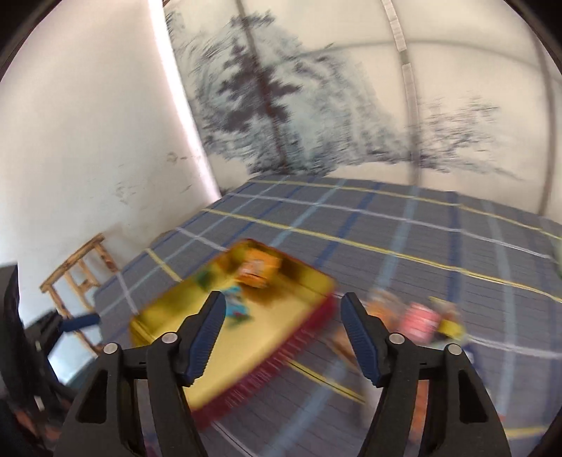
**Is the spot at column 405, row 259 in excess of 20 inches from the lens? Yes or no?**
no

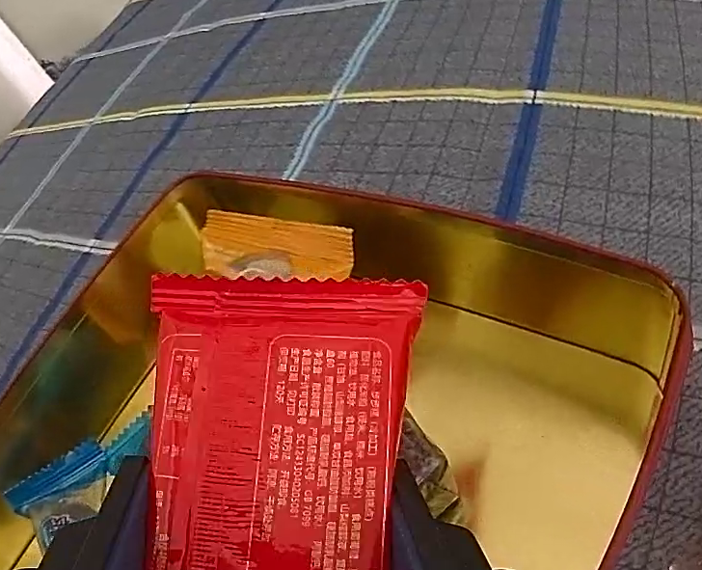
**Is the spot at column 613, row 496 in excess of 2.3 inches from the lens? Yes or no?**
yes

